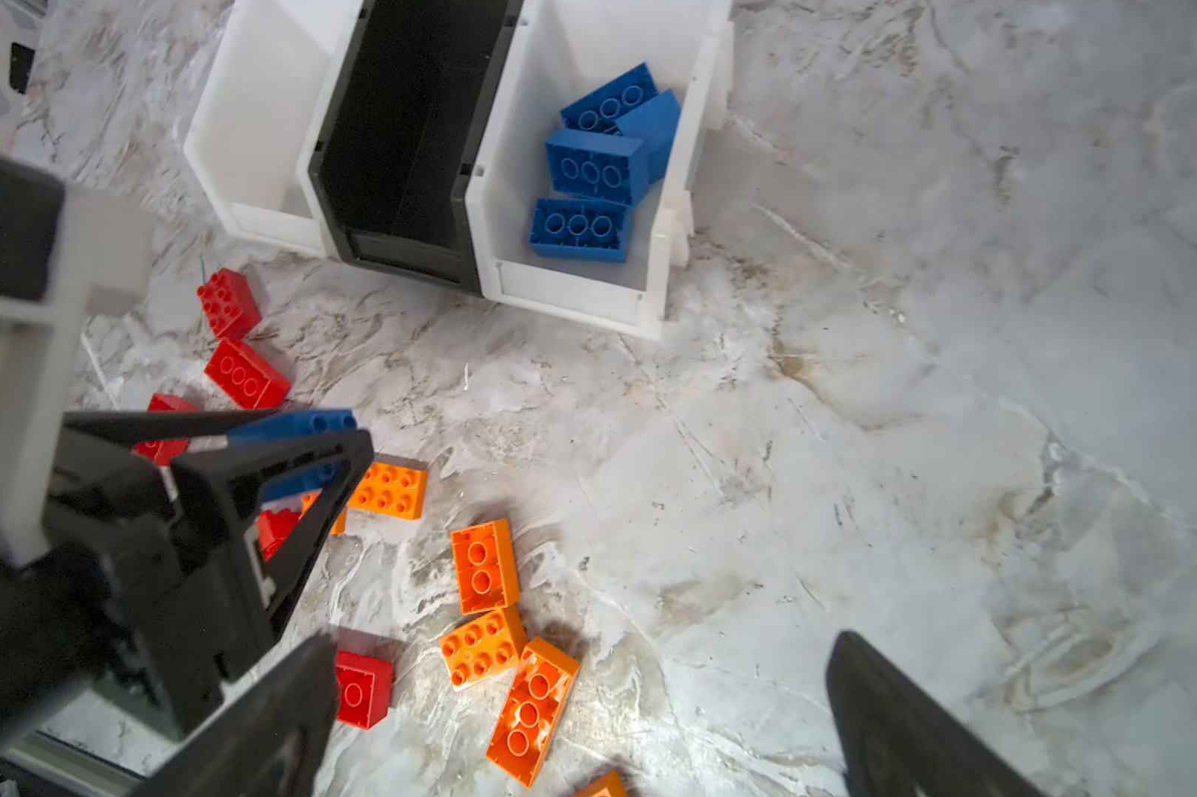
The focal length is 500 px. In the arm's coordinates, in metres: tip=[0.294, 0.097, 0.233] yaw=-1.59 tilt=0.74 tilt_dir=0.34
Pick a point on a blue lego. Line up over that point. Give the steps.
Blue lego: at (580, 229)
Going straight down, the gripper lands at: (690, 546)
Error right in the picture ~ -0.060 m
Error up in the picture ~ 0.190 m
Picture right, in the arm's axes = (cos(yaw), sin(yaw)) = (cos(-1.59), sin(-1.59)) = (-0.019, -1.000)
Picture up, in the arm's axes = (-sin(yaw), cos(yaw)) = (1.000, -0.019)
Move = error right * picture right + error up * picture up = -0.060 * (-0.019, -1.000) + 0.190 * (1.000, -0.019) = (0.191, 0.056) m
Goal = tip + move = (0.294, 0.097) + (0.191, 0.056) = (0.485, 0.153) m
Length of the move = sqrt(0.191**2 + 0.056**2) = 0.199 m
Lined up to begin with (within 0.02 m)? 0.199 >= 0.02, so no
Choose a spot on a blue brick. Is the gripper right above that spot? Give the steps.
Blue brick: at (595, 164)
Going straight down, the gripper lands at: (690, 546)
Error right in the picture ~ -0.040 m
Error up in the picture ~ 0.212 m
Picture right, in the arm's axes = (cos(yaw), sin(yaw)) = (cos(-1.59), sin(-1.59)) = (-0.019, -1.000)
Picture up, in the arm's axes = (-sin(yaw), cos(yaw)) = (1.000, -0.019)
Move = error right * picture right + error up * picture up = -0.040 * (-0.019, -1.000) + 0.212 * (1.000, -0.019) = (0.213, 0.036) m
Goal = tip + move = (0.294, 0.097) + (0.213, 0.036) = (0.507, 0.133) m
Length of the move = sqrt(0.213**2 + 0.036**2) = 0.216 m
Lined up (within 0.02 m)? 0.216 >= 0.02, so no
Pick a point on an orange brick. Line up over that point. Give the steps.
Orange brick: at (541, 689)
Going straight down, the gripper lands at: (690, 546)
Error right in the picture ~ -0.089 m
Error up in the picture ~ -0.075 m
Picture right, in the arm's axes = (cos(yaw), sin(yaw)) = (cos(-1.59), sin(-1.59)) = (-0.019, -1.000)
Picture up, in the arm's axes = (-sin(yaw), cos(yaw)) = (1.000, -0.019)
Move = error right * picture right + error up * picture up = -0.089 * (-0.019, -1.000) + (-0.075) * (1.000, -0.019) = (-0.073, 0.090) m
Goal = tip + move = (0.294, 0.097) + (-0.073, 0.090) = (0.221, 0.187) m
Length of the move = sqrt((-0.073)**2 + 0.090**2) = 0.116 m
Lined up to begin with (within 0.02 m)? 0.116 >= 0.02, so no
